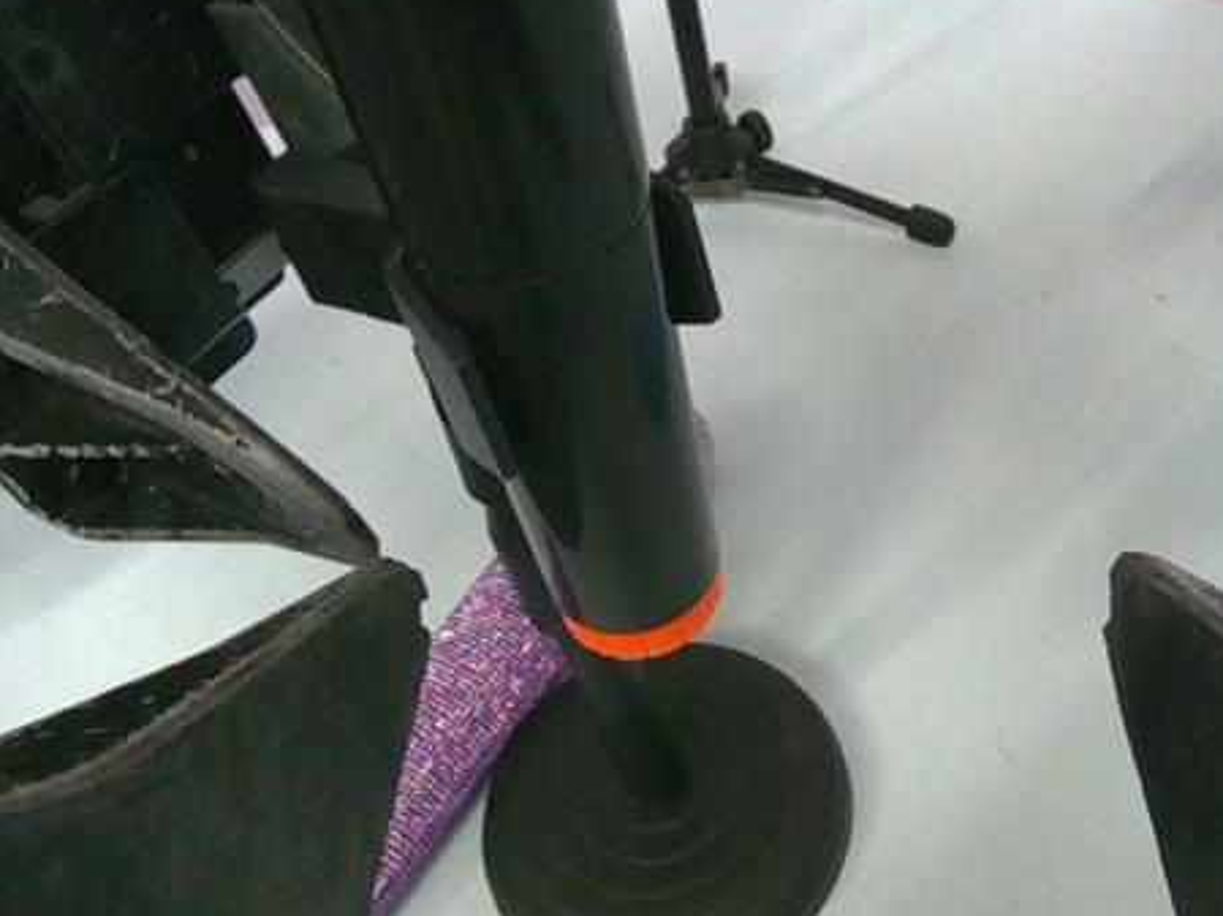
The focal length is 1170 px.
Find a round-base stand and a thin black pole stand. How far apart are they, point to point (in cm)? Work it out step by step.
Round-base stand: at (659, 892), depth ≈ 32.3 cm
Thin black pole stand: at (713, 159), depth ≈ 56.0 cm
Difference in the image plane ≈ 26.2 cm
Depth difference = 56.0 - 32.3 = 23.7 cm
Total distance = √(difference in the image plane² + depth difference²) = √(26.2² + 23.7²) = 35.3 cm
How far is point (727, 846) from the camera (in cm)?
32.7
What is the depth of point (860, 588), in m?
0.403
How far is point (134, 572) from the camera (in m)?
0.459
